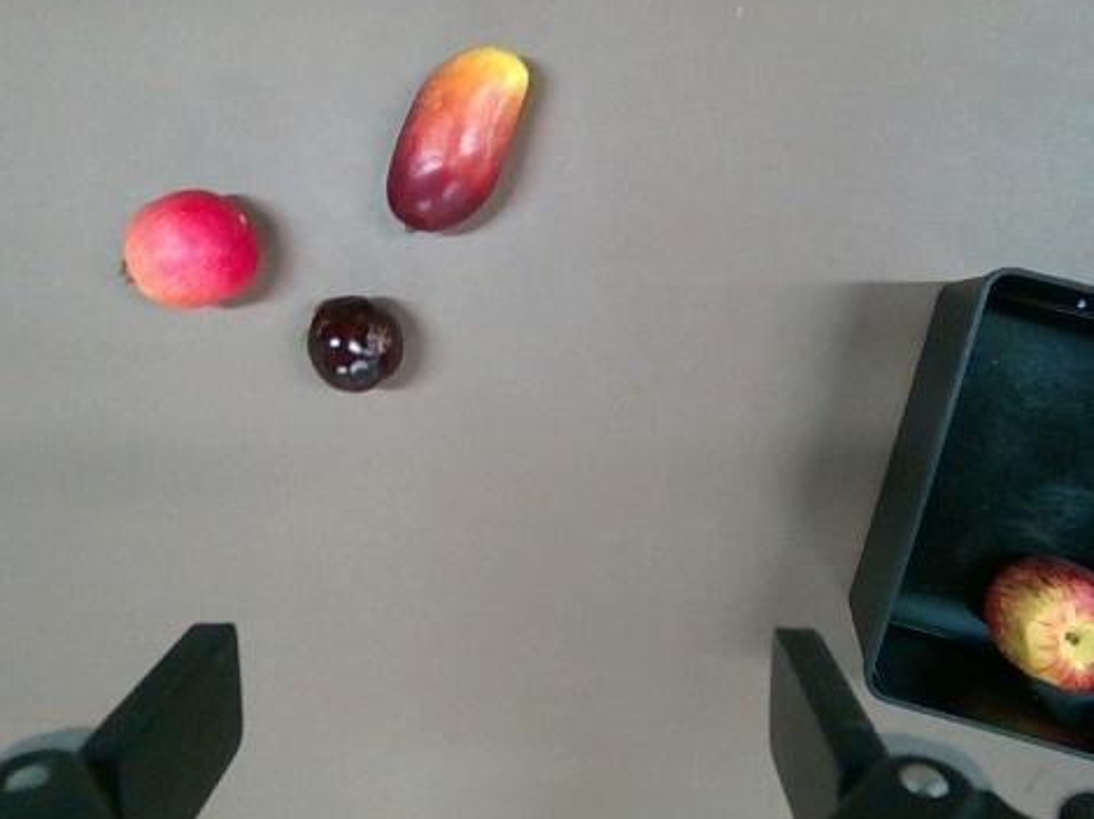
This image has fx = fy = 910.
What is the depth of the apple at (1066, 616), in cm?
52.0
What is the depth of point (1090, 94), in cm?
53.6
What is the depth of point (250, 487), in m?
0.626
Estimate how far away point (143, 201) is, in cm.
61.5
